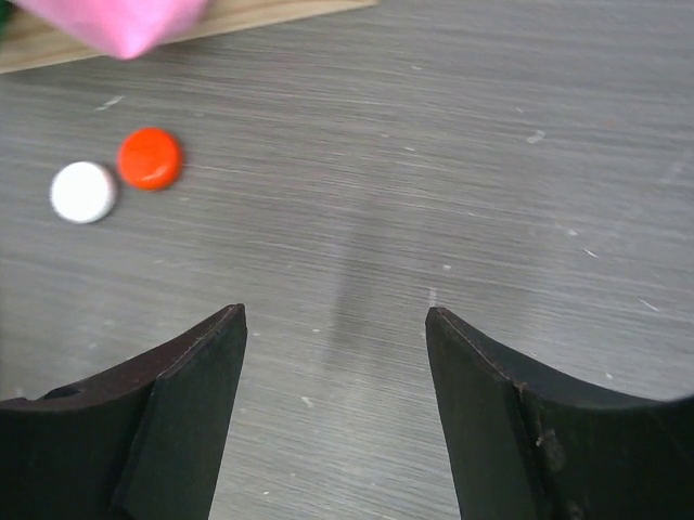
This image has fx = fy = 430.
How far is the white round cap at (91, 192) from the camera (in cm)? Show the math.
Actual size: about 5.2 cm
Edge pixels: (50, 192), (116, 192)
Apparent size = 116 - 50 = 66 px
Depth = focal length * actual size / apparent size = 430 * 5.2 / 66 = 33.9 cm
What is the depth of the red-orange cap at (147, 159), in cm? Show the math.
Actual size: about 5.2 cm
Edge pixels: (117, 159), (182, 159)
Apparent size = 182 - 117 = 65 px
Depth = focal length * actual size / apparent size = 430 * 5.2 / 65 = 34.4 cm
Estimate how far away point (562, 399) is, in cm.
6.8
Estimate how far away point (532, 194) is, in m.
0.295
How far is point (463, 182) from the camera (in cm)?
30.4
